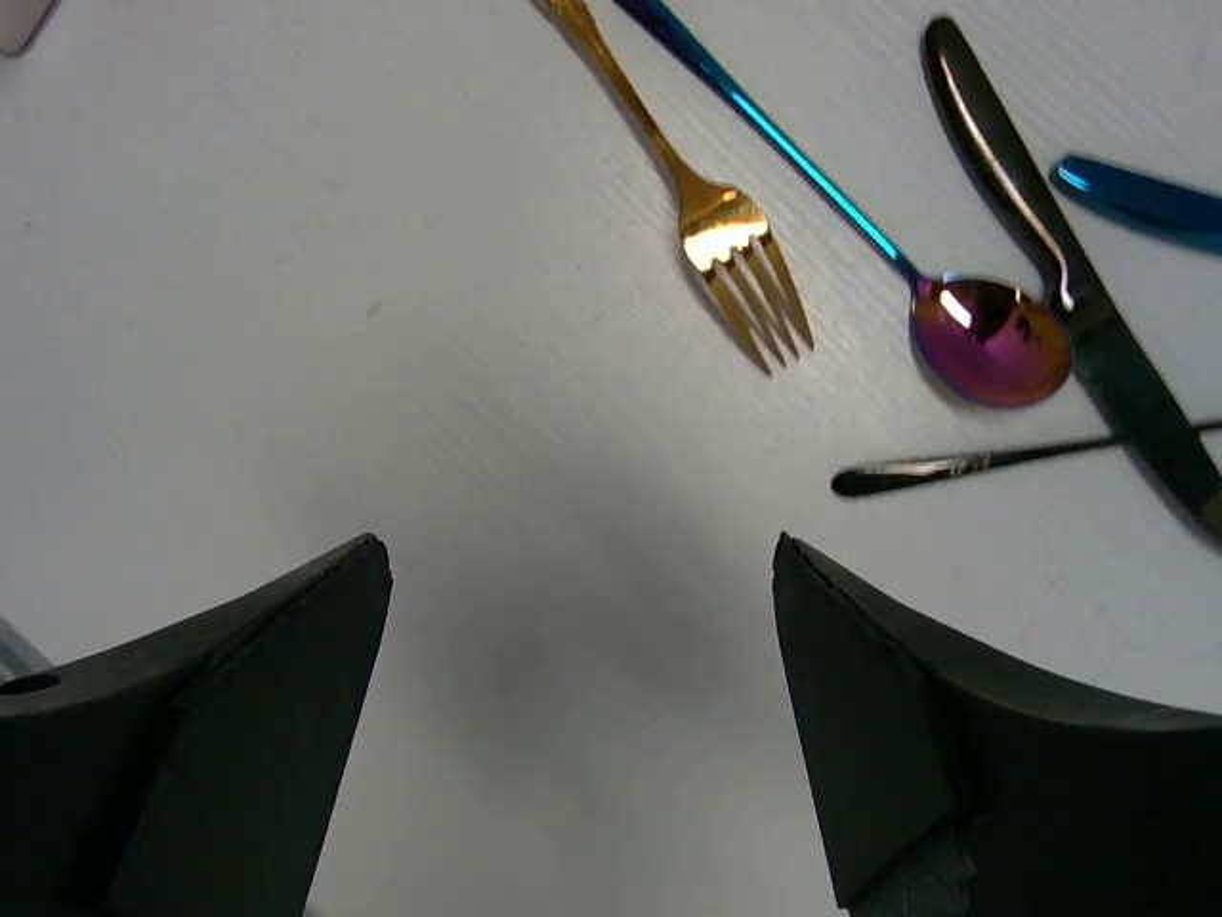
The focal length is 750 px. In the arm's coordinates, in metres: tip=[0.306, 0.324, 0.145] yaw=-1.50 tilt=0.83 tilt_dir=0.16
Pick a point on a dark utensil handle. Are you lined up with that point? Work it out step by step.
Dark utensil handle: pixel (990, 148)
Spot straight below the gripper: (629, 494)
Gap right in the picture ≈ 0.121 m
Gap up in the picture ≈ 0.120 m
Picture right, in the arm's axes = (cos(yaw), sin(yaw)) = (cos(-1.50), sin(-1.50)) = (0.071, -0.997)
Picture up, in the arm's axes = (-sin(yaw), cos(yaw)) = (0.997, 0.071)
Move = gap right × picture right + gap up × picture up = 0.121 × (0.071, -0.997) + 0.120 × (0.997, 0.071) = (0.128, -0.112) m
New position = tip + move = (0.306, 0.324) + (0.128, -0.112) = (0.434, 0.212) m
Distance to move = √(0.128² + (-0.112)²) = 0.170 m
Lined up (within 0.02 m)? 0.170 ≥ 0.02, so no
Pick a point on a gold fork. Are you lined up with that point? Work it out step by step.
Gold fork: pixel (728, 239)
Spot straight below the gripper: (629, 494)
Gap right in the picture ≈ 0.033 m
Gap up in the picture ≈ 0.088 m
Picture right, in the arm's axes = (cos(yaw), sin(yaw)) = (cos(-1.50), sin(-1.50)) = (0.071, -0.997)
Picture up, in the arm's axes = (-sin(yaw), cos(yaw)) = (0.997, 0.071)
Move = gap right × picture right + gap up × picture up = 0.033 × (0.071, -0.997) + 0.088 × (0.997, 0.071) = (0.090, -0.027) m
New position = tip + move = (0.306, 0.324) + (0.090, -0.027) = (0.396, 0.297) m
Distance to move = √(0.090² + (-0.027)²) = 0.094 m
Lined up (within 0.02 m)? 0.094 ≥ 0.02, so no
